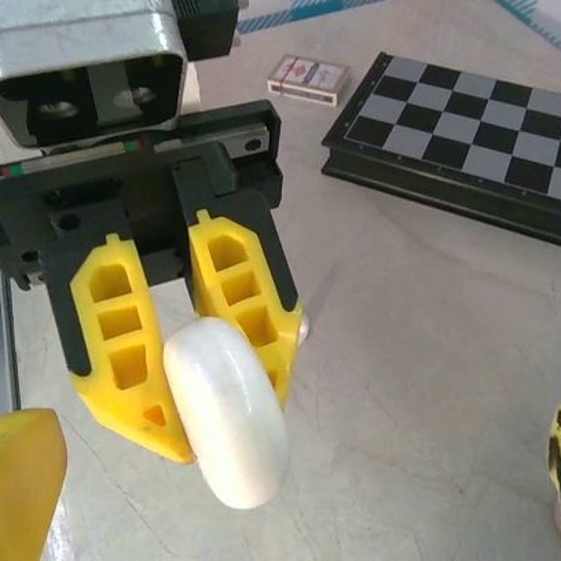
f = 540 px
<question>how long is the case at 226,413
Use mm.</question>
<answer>47</answer>
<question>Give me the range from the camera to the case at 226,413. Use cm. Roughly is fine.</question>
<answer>12</answer>
